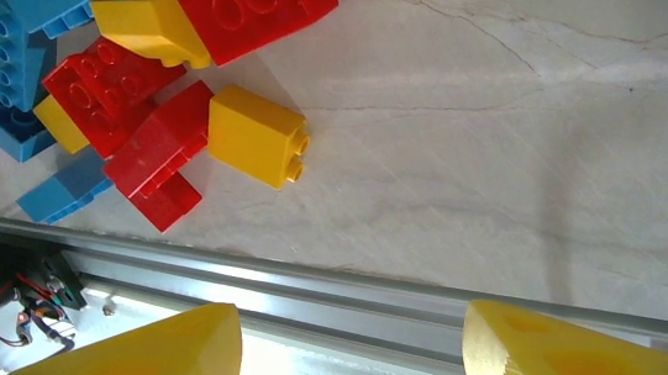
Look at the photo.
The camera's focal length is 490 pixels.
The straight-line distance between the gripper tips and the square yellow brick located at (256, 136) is 12.1 centimeters.
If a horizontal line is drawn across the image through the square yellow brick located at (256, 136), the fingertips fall below it.
